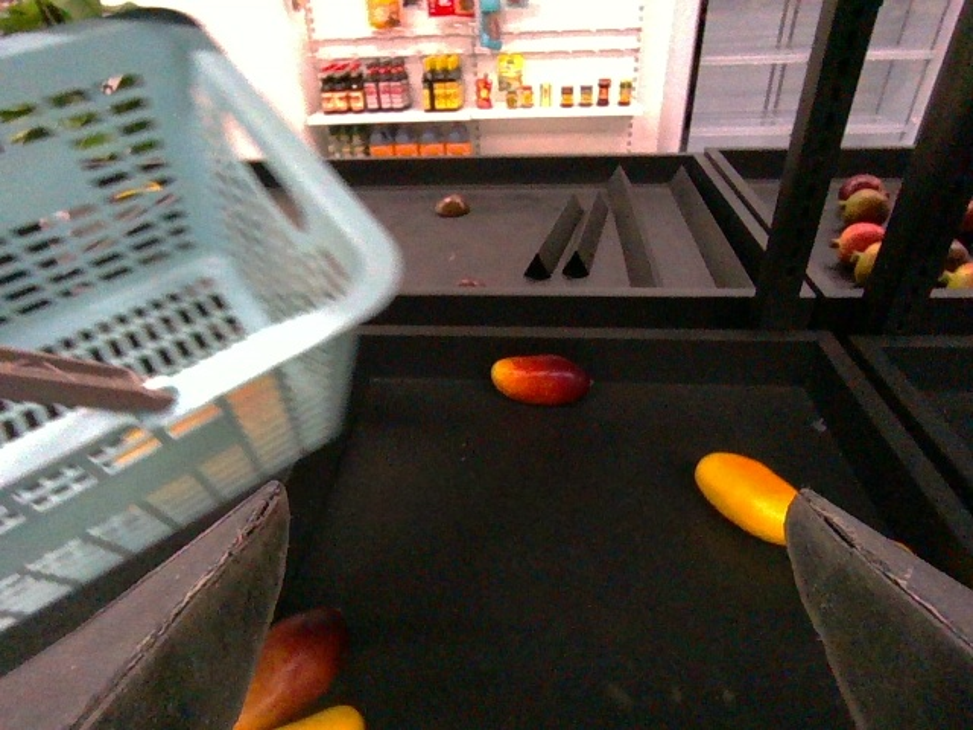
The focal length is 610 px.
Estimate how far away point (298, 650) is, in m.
0.45
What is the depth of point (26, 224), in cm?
41.2
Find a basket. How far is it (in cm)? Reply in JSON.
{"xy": [154, 259], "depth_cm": 47.4}
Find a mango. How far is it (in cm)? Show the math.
Location: (738, 485)
Endpoints: (730, 520), (765, 467)
Size in pixels = √((765 − 730)² + (520 − 467)²) = 64 px
True size ≈ 6.3 cm
Depth = focal length × true size ÷ size in pixels = 610 × 6.3 ÷ 64 = 60.0 cm
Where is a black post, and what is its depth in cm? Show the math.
Location: (801, 212)
Endpoints: (788, 156), (836, 168)
Size in pixels = √((836 − 788)² + (168 − 156)²) = 49 px
True size ≈ 5.2 cm
Depth = focal length × true size ÷ size in pixels = 610 × 5.2 ÷ 49 = 64.7 cm
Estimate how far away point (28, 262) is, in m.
0.42
